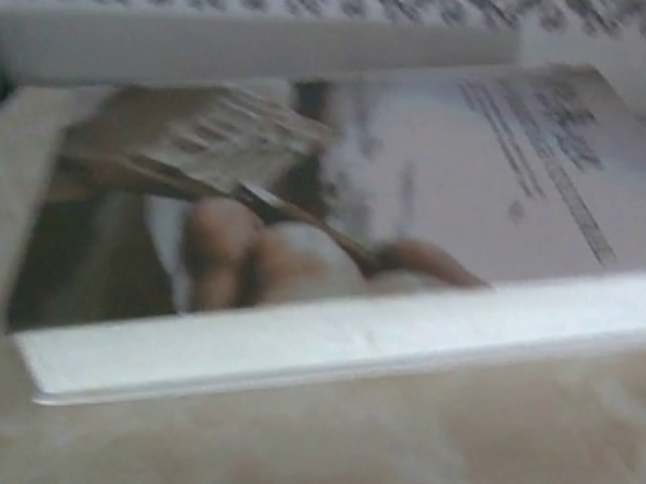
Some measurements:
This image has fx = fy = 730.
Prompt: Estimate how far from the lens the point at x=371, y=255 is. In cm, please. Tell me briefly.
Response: The point at x=371, y=255 is at a depth of 27.0 centimetres.

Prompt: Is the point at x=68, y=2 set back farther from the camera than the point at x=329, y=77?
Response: yes

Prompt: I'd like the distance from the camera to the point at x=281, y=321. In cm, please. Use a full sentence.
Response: The photo places the point at x=281, y=321 at a depth of 25.3 centimetres.

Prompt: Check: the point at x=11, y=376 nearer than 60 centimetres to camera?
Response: yes

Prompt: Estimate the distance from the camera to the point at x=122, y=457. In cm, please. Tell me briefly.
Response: The depth of the point at x=122, y=457 is 25.3 centimetres.

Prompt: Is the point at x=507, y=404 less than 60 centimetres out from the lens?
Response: yes

